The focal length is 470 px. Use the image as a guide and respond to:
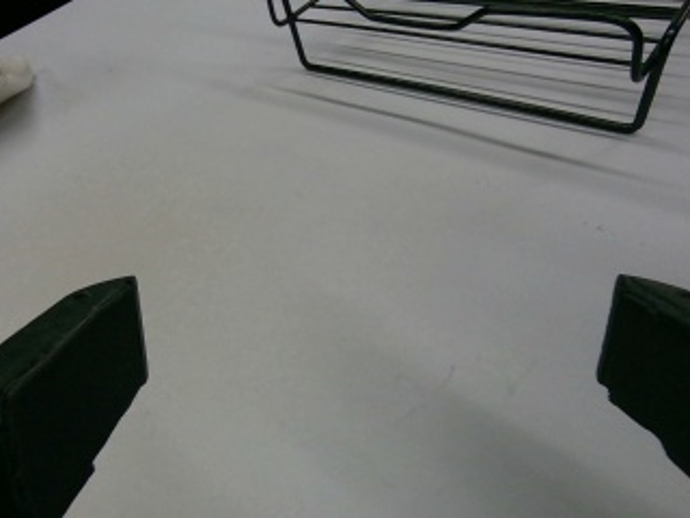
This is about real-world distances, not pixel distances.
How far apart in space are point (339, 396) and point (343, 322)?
0.093ft

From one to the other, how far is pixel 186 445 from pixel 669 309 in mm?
140

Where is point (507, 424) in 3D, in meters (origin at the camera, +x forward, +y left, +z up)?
(0.139, -0.048, -0.048)

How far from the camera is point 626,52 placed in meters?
0.248

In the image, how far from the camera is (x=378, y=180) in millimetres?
221

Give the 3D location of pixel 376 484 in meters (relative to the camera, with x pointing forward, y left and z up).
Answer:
(0.135, -0.009, -0.065)

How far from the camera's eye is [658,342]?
0.078 metres

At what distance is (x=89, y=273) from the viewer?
8.65 inches

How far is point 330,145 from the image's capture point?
24.7 cm

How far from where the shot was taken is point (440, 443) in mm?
139

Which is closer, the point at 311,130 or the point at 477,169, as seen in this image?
the point at 477,169

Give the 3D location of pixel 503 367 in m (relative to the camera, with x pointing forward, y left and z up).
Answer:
(0.151, -0.050, -0.035)

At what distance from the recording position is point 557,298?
16.3cm

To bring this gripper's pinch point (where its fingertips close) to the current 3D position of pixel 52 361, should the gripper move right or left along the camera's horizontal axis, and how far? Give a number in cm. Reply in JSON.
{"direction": "left", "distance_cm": 4.4}

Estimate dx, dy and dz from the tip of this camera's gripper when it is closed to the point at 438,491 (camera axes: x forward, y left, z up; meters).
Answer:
(0.018, -0.022, -0.058)

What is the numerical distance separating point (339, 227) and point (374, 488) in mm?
108

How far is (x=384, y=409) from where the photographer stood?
0.489 ft

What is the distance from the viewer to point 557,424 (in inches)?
5.38

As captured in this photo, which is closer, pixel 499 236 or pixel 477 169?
pixel 499 236

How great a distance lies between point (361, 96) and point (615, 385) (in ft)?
0.734

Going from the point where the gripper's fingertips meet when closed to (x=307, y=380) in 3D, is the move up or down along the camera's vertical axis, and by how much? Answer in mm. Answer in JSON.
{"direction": "down", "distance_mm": 35}

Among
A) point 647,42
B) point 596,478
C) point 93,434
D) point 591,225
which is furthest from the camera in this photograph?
point 647,42

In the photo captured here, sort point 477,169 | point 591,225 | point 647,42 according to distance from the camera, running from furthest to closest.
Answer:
point 647,42 > point 477,169 > point 591,225

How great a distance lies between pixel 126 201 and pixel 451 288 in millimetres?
182

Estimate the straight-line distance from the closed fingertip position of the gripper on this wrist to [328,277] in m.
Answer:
0.077

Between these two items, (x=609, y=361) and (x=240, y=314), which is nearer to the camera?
(x=609, y=361)

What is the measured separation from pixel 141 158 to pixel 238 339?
0.160 m
